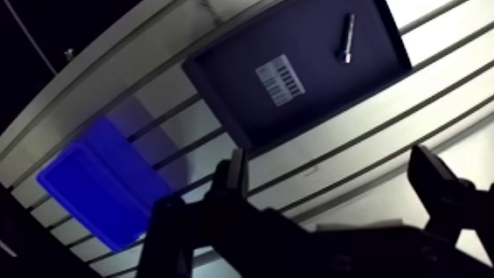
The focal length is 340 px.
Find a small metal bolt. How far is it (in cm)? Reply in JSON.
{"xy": [348, 38], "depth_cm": 33.3}
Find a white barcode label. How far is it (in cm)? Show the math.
Position in the image: (279, 80)
Edge pixels: (269, 61), (291, 100)
Span in the image = √((291 - 269)² + (100 - 61)²) = 45 px
Actual span ≈ 4.9 cm
Depth = focal length · actual span / span in the image = 340 · 4.9 / 45 = 37.0 cm
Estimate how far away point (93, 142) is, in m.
0.333
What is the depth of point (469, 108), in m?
0.394
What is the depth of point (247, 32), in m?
0.335
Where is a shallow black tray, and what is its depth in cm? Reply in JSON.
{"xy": [322, 93], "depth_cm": 36.9}
